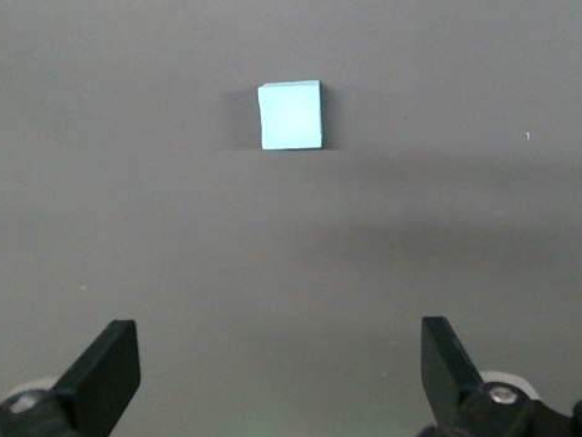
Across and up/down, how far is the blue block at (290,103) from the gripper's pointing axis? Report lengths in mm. left 13, then up 97
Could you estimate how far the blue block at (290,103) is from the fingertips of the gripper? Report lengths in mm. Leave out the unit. 362
